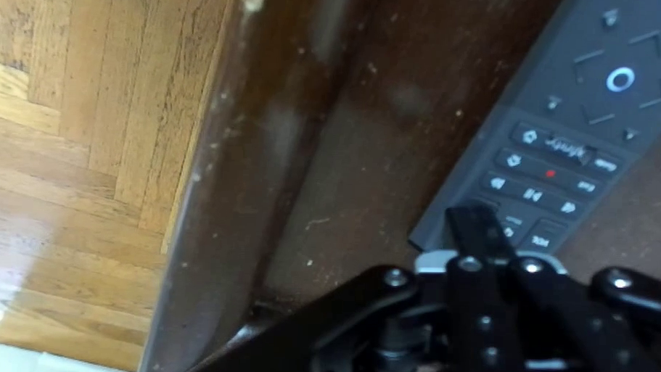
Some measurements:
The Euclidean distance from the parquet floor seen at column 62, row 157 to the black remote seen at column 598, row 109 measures 39.5 in.
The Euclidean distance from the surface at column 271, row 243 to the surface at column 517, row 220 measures 3.3 in.
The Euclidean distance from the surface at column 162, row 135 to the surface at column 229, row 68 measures 34.0 in.
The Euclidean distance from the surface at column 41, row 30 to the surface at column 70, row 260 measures 19.5 in.
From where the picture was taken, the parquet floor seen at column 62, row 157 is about 38.6 in away.
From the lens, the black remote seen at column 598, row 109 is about 5.5 in away.
